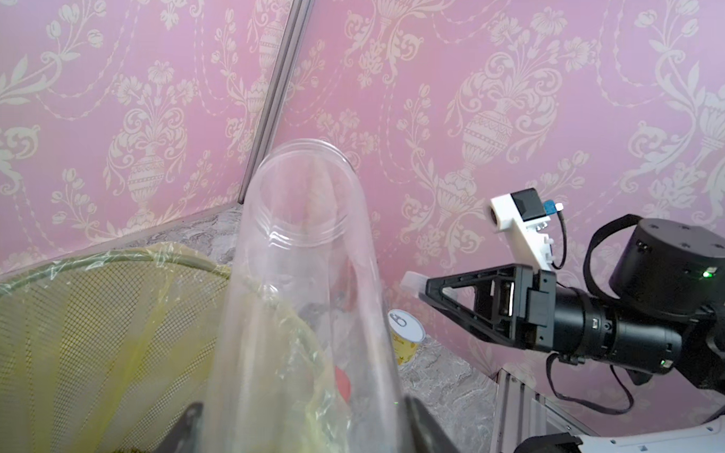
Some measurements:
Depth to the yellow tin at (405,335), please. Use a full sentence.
From where the picture was taken, the yellow tin at (405,335) is about 0.675 metres away.
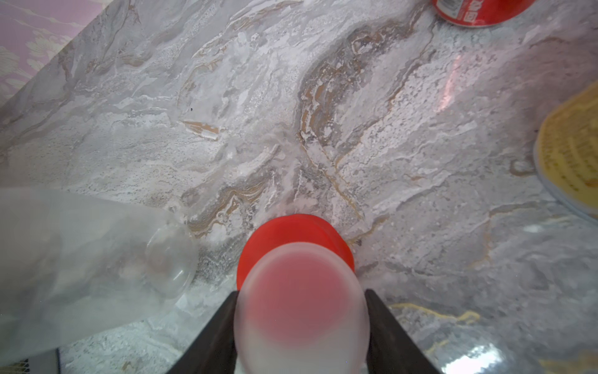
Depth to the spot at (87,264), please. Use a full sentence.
From where the picture was taken, the spot at (87,264) is about 0.101 metres away.
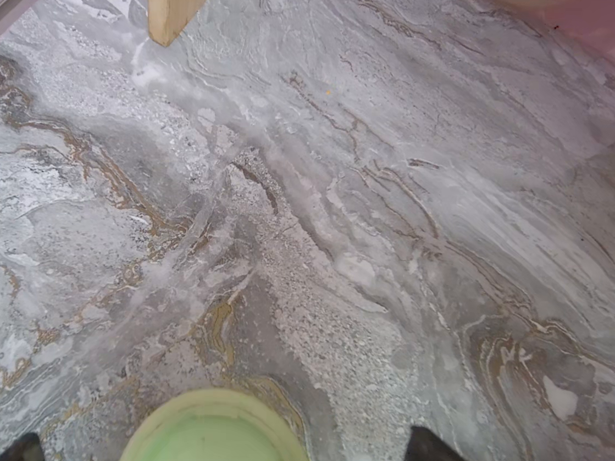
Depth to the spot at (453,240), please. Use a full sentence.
From where the picture was taken, the spot at (453,240) is about 0.255 metres away.
